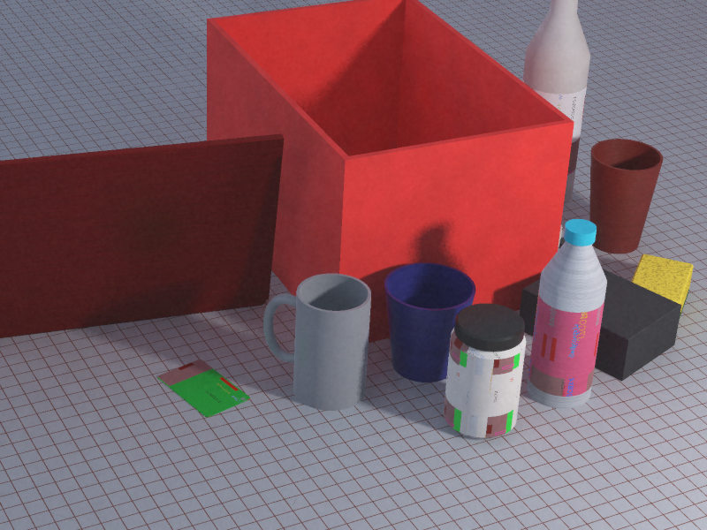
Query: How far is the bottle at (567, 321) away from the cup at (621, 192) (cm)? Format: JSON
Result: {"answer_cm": 32}
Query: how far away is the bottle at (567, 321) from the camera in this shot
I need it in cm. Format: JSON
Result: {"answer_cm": 156}
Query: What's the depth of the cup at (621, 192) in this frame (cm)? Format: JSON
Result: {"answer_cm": 183}
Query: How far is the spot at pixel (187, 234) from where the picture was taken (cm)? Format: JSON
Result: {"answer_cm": 165}
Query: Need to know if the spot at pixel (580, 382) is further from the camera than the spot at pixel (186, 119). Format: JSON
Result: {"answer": false}
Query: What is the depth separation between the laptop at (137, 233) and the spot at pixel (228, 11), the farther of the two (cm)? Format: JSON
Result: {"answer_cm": 84}
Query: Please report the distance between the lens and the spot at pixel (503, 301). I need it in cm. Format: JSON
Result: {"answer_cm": 175}
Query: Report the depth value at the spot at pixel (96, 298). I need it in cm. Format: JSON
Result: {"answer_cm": 167}
